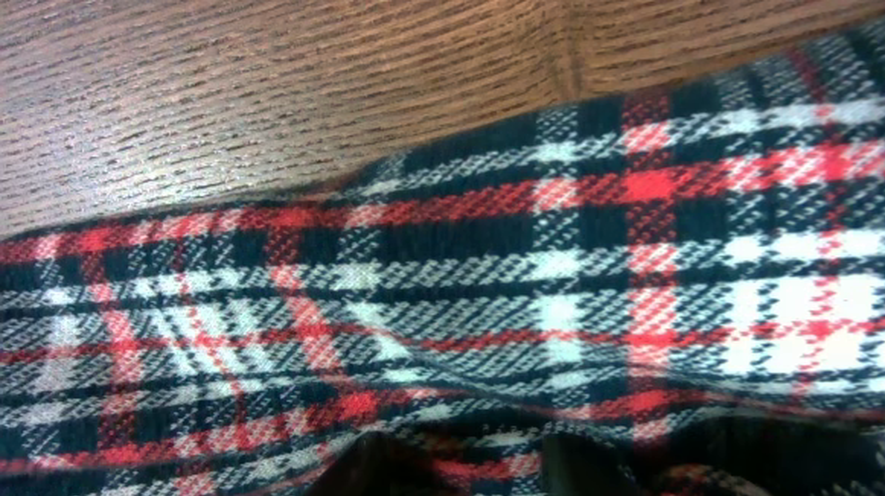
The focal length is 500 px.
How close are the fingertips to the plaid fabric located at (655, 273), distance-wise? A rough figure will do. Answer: ~2 inches.
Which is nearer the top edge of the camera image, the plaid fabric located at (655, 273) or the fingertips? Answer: The plaid fabric located at (655, 273).
